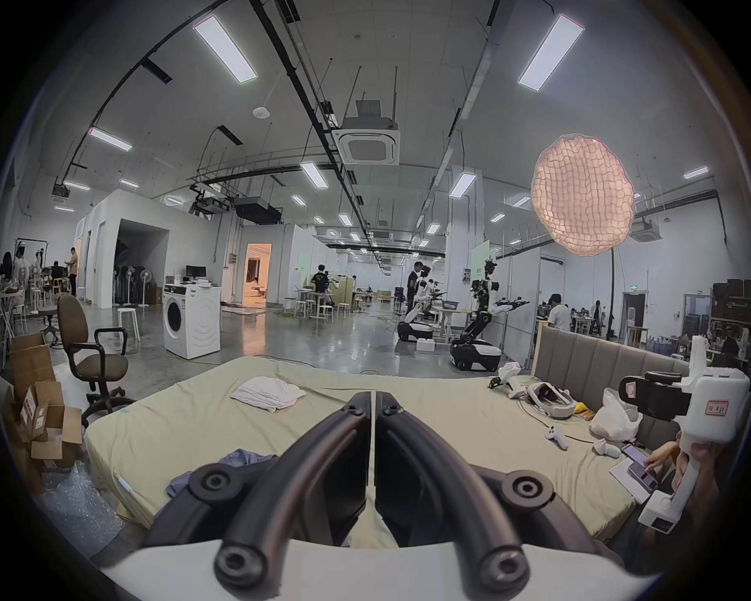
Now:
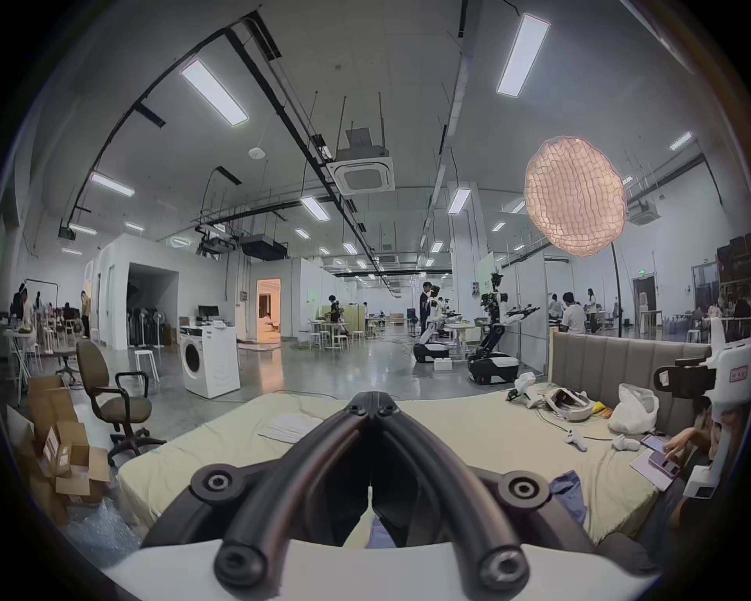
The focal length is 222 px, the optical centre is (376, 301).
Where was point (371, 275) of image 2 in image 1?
[363, 249]
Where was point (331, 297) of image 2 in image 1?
[320, 267]
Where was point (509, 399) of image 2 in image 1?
[491, 387]
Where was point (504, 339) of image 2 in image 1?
[489, 327]
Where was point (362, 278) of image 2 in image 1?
[354, 251]
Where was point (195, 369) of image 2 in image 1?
[176, 328]
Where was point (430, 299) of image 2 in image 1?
[419, 279]
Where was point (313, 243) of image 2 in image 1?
[309, 211]
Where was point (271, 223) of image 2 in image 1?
[268, 186]
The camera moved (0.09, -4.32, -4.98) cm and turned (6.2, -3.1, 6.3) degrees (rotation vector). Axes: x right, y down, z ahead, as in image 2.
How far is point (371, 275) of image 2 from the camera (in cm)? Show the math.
Same point in image 1: (363, 249)
Lens distortion: small
Corrected for the turn = (363, 249) rotated by (-6.2, 3.1, -6.3) degrees = (371, 275)
Disparity in x = 371 − 371 = 0 px, too small to triangulate
Depth ≈ 826.1 cm
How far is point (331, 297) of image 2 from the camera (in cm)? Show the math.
Same point in image 1: (320, 267)
Lens distortion: small
Corrected for the turn = (320, 267) rotated by (-6.2, 3.1, -6.3) degrees = (331, 297)
Disparity in x = 331 − 331 = 0 px, too small to triangulate
Depth ≈ 759.3 cm
